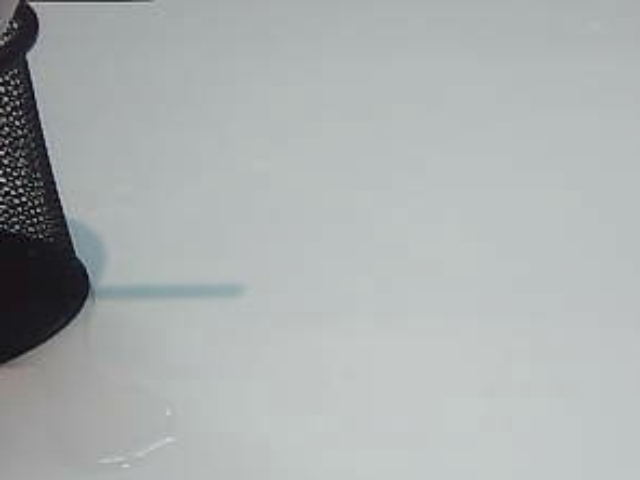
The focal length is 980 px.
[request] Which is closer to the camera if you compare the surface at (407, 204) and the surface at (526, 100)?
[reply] The surface at (407, 204)
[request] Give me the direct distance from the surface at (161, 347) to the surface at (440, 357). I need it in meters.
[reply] 0.095 m
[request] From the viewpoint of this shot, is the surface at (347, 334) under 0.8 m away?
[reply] Yes
